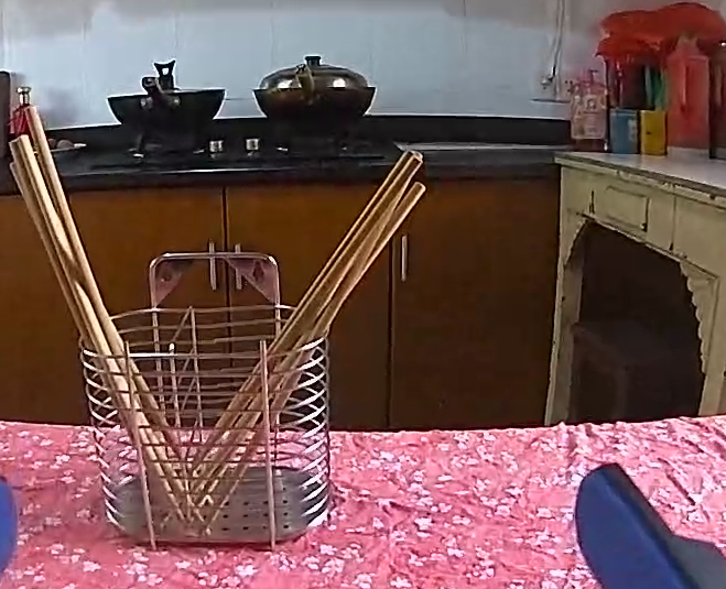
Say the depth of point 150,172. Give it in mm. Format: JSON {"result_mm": 1449}
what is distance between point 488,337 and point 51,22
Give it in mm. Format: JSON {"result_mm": 1609}
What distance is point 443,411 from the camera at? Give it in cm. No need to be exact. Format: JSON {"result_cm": 167}
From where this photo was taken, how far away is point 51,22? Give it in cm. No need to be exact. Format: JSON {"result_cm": 184}
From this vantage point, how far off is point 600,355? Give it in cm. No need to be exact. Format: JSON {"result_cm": 127}
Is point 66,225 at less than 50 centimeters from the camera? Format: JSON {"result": true}
